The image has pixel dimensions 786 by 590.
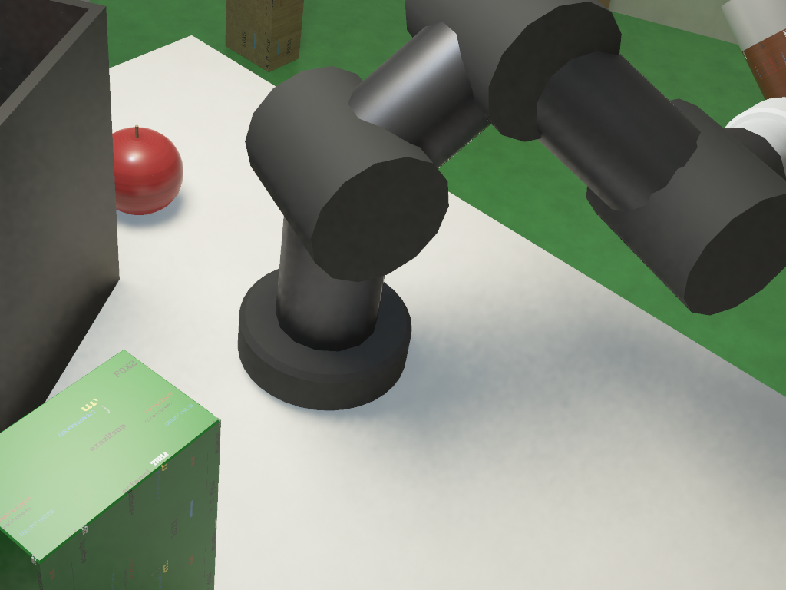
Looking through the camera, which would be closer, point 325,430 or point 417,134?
point 417,134

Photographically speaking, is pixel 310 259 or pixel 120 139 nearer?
pixel 310 259

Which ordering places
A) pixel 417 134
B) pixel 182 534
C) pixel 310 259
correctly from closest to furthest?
pixel 182 534 → pixel 417 134 → pixel 310 259

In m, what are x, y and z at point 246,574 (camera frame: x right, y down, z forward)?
(-0.085, 0.162, 0.620)

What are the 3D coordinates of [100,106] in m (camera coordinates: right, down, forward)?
(-0.182, -0.117, 0.666)

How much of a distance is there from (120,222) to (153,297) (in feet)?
0.29

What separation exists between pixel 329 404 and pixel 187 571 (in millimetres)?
198

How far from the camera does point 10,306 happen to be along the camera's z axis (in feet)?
1.98

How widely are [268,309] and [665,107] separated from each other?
29.2 centimetres

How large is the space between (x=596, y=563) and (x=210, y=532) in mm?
254

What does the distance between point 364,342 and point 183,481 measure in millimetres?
258

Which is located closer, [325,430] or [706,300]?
[706,300]

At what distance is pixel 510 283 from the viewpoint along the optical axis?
2.761 feet

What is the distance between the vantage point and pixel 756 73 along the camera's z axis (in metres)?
0.86

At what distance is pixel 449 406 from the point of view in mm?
738

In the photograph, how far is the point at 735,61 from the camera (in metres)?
2.90

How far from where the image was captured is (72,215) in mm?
663

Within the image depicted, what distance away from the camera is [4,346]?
23.91 inches

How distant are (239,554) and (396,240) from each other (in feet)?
0.68

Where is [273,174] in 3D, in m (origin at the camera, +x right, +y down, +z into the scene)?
(-0.071, -0.072, 0.638)

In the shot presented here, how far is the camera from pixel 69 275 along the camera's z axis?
0.68m

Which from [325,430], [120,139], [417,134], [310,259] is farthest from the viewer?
[120,139]

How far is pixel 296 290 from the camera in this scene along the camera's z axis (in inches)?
26.98
